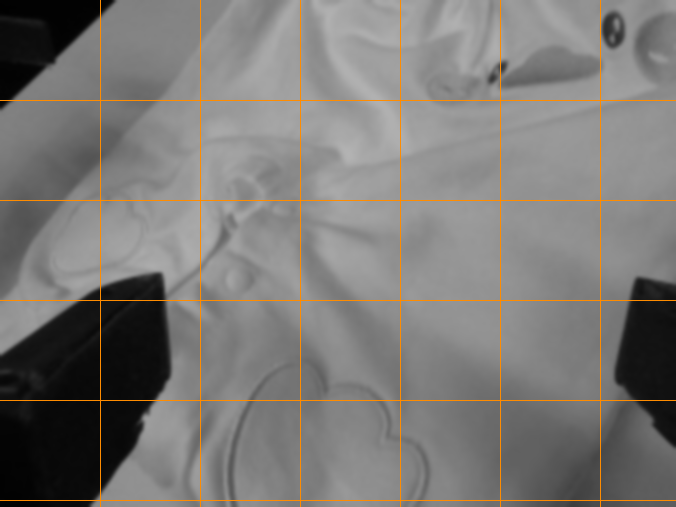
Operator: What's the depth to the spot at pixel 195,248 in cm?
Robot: The camera is 23.7 centimeters from the spot at pixel 195,248.
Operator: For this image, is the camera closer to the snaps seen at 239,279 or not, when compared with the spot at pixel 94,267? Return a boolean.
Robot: true
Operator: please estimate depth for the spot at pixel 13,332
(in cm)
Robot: Somewhere near 26.6 centimeters.
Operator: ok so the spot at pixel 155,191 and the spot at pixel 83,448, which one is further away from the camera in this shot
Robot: It's the spot at pixel 155,191.
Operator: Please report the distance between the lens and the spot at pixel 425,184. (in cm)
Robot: I'd say 19.0 centimeters.
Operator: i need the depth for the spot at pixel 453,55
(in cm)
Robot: 23.3 centimeters.
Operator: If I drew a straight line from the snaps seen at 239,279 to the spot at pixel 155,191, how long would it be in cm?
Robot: Somewhere around 12.0 centimeters.
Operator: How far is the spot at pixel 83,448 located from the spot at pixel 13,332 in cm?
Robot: ~25.4 centimeters
